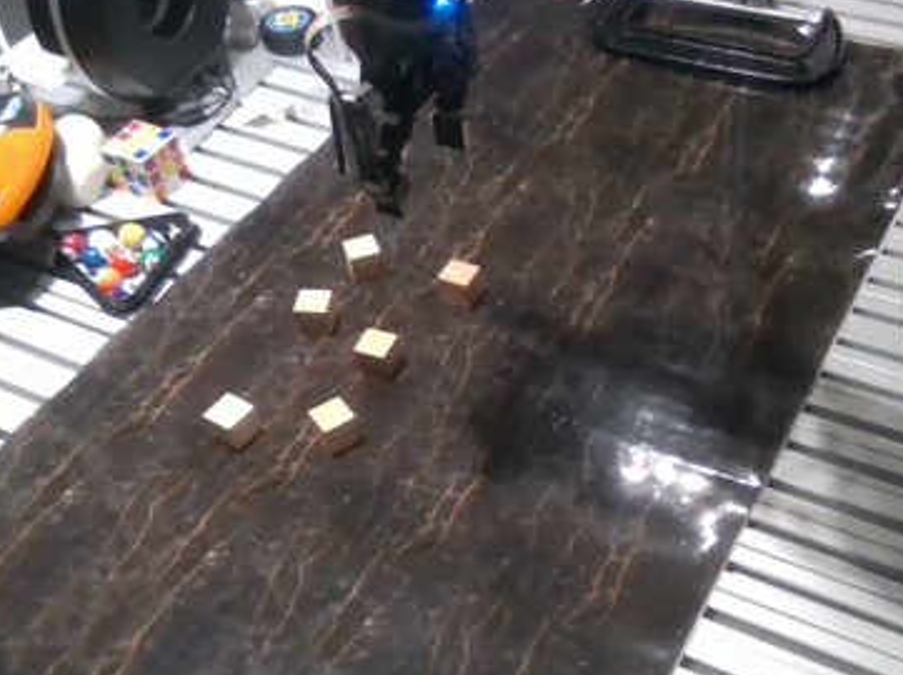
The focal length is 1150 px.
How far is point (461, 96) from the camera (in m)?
0.831
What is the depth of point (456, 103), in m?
0.836
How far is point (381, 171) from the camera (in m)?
0.773
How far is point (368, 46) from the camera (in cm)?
72.5
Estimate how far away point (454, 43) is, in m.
0.818
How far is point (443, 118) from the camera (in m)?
0.851
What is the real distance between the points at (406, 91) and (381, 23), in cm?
5.5
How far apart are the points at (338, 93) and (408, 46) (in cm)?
5.4
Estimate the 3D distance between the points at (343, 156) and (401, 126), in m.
0.043
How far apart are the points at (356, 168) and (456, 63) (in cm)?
13.6
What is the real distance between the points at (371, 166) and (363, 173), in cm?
0.7
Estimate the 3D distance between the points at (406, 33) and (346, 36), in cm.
4.4
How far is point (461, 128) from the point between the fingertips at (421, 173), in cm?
4.6
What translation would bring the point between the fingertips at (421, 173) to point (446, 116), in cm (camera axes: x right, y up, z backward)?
1.7, 4.4, -0.8
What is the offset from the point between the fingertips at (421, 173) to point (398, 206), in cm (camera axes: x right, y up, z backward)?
-1.1, -3.0, 3.6
